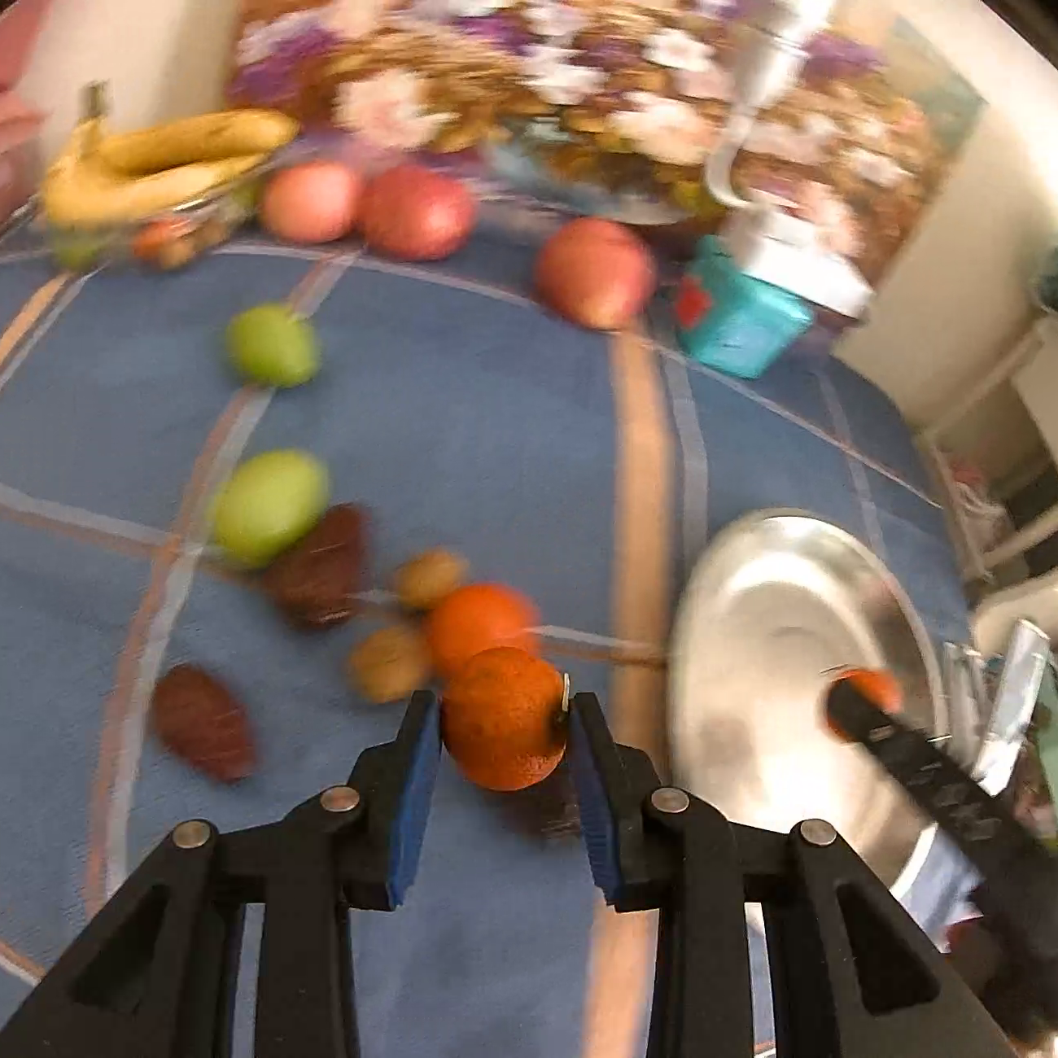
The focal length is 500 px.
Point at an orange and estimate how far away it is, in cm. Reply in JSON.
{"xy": [500, 714], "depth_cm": 11.4}
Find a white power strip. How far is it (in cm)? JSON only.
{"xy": [776, 247], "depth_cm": 24.0}
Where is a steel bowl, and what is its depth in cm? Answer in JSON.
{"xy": [784, 601], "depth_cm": 25.8}
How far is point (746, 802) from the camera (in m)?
0.203
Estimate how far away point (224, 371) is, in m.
0.223
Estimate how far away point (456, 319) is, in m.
0.277
